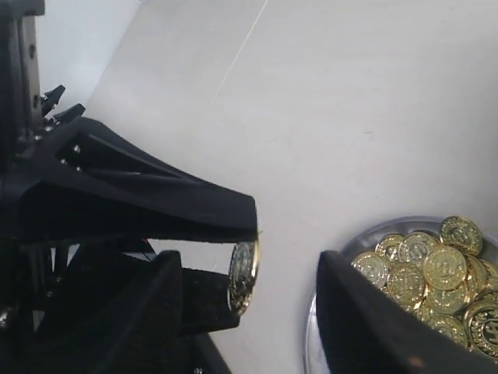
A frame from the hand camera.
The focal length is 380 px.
To back away from the coin at (459, 231), should the gripper move toward the right or left side of the image?
Answer: left
If the coin at (459, 231) were moved to the opposite side of the gripper, would it then be to the right of the gripper from the camera's view?
Answer: no
